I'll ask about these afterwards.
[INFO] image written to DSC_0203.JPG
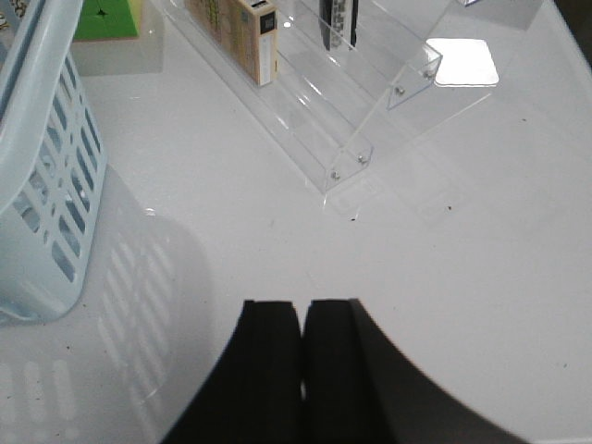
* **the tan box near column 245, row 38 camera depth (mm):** 438
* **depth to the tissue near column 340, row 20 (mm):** 371
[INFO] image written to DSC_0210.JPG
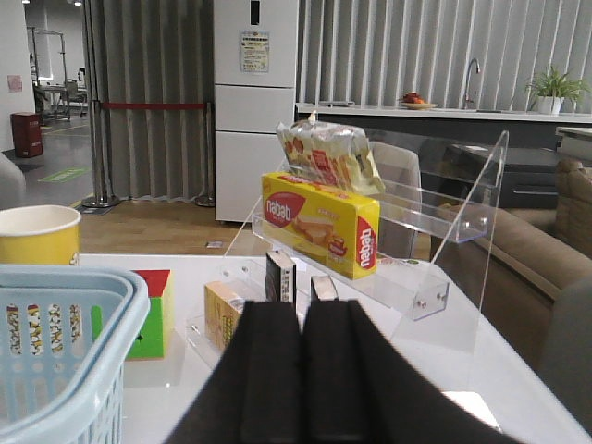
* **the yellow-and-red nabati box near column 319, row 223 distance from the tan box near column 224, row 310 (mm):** 174
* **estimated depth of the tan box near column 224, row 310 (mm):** 599
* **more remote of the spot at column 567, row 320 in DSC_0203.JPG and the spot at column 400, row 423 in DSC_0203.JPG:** spot at column 567, row 320 in DSC_0203.JPG
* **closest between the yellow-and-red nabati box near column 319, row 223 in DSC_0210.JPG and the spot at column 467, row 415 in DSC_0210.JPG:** spot at column 467, row 415 in DSC_0210.JPG
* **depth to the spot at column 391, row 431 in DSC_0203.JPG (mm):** 65
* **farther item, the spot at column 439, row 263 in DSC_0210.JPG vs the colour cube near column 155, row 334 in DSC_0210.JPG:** colour cube near column 155, row 334 in DSC_0210.JPG
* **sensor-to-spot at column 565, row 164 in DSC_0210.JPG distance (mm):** 1598
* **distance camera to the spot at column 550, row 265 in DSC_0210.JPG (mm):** 1212
